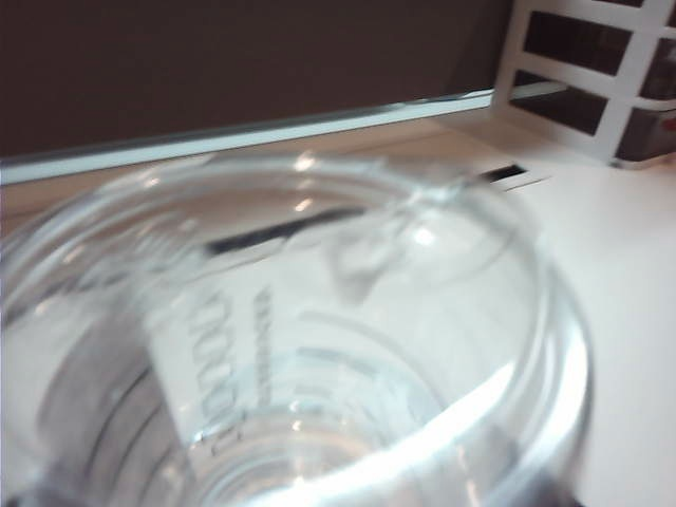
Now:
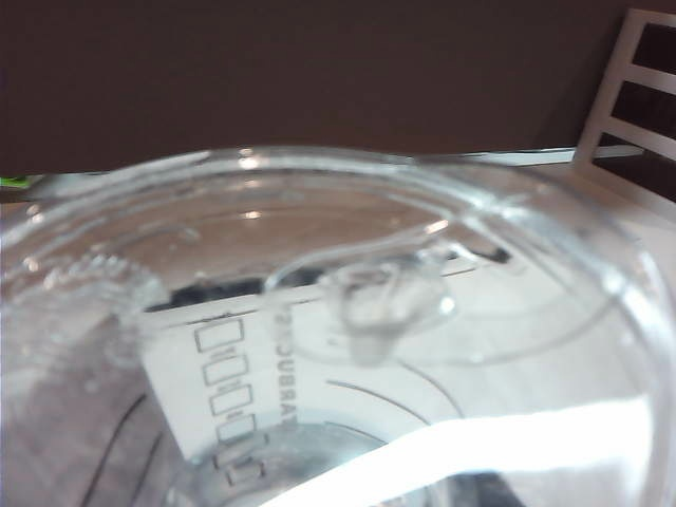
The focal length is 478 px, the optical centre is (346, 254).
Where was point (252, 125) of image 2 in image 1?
[119, 93]
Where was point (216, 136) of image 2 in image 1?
[78, 110]
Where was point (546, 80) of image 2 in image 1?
[449, 19]
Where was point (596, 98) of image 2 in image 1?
[507, 35]
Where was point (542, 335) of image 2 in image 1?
[431, 286]
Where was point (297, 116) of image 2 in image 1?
[170, 79]
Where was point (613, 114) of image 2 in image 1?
[525, 49]
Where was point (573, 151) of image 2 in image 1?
[490, 95]
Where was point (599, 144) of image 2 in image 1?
[515, 83]
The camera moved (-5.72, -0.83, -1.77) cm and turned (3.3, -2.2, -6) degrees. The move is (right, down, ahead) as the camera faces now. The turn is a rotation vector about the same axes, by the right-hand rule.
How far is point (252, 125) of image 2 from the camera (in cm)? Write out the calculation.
Match in image 1: (119, 93)
Lens distortion: small
Corrected for the turn = (119, 93) rotated by (-3.3, 2.2, 6) degrees = (161, 104)
Parallax in x = 161 - 252 = -91 px
Pixels from centre = 161 - 346 = -185 px
Depth = (focal length × move right - pixels from centre × move ahead) / parallax = (478 × (-5.72) - (-185) × (-1.77)) / (-91) = (-2734.16 - 327.45) / (-91) = -3061.61 / (-91) = 33.6 cm
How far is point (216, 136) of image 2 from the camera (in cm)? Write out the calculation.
Match in image 1: (78, 110)
Lens distortion: small
Corrected for the turn = (78, 110) rotated by (-3.3, 2.2, 6) degrees = (120, 117)
Parallax in x = 120 - 216 = -96 px
Pixels from centre = 120 - 346 = -226 px
Depth = (focal length × move right - pixels from centre × move ahead) / parallax = (478 × (-5.72) - (-226) × (-1.77)) / (-96) = (-2734.16 - 400.02) / (-96) = -3134.18 / (-96) = 32.6 cm
